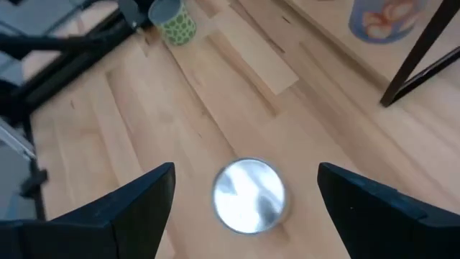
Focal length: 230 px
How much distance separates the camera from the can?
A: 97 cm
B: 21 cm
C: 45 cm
B: 21 cm
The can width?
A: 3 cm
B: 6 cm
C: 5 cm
B: 6 cm
